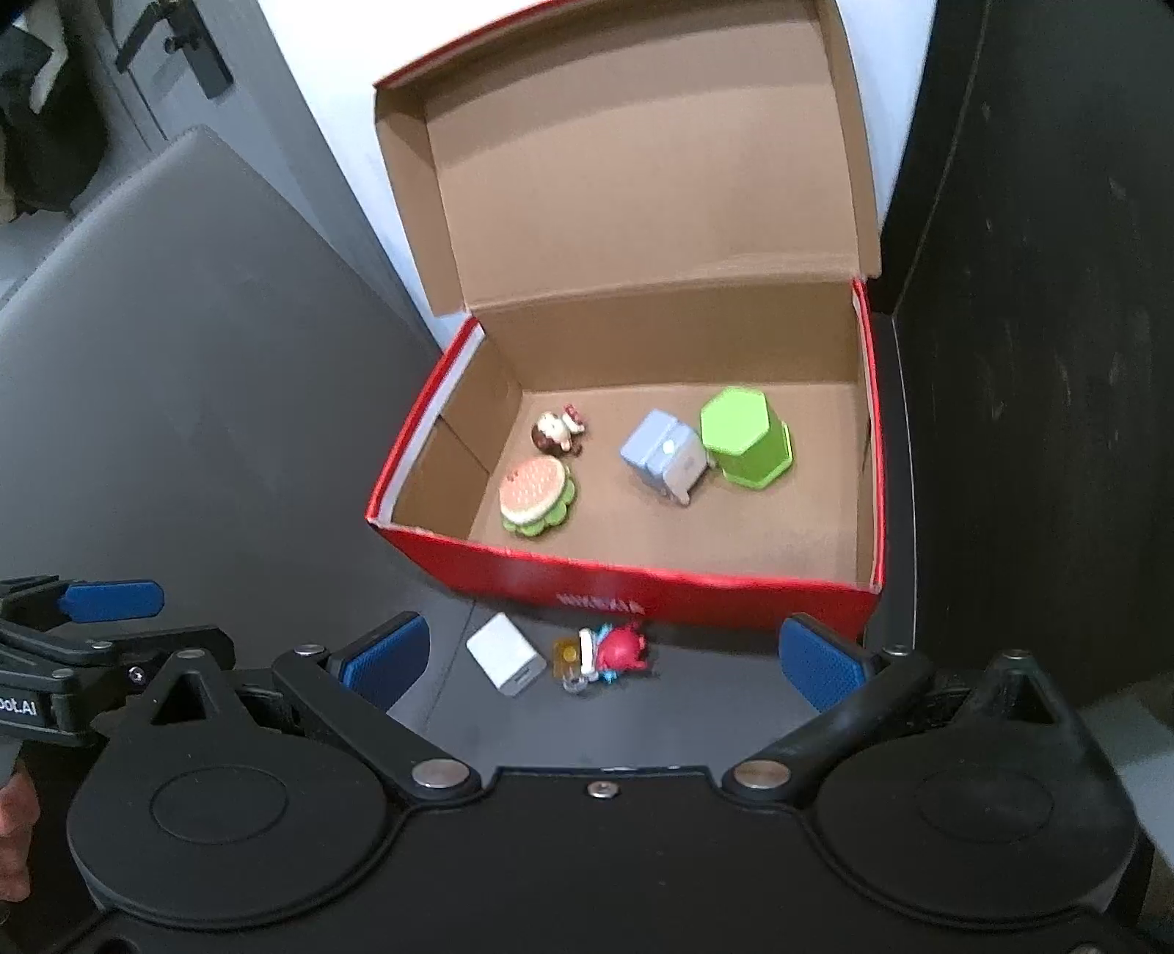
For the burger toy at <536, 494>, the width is 5.9cm.
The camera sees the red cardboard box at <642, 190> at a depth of 33.6cm.
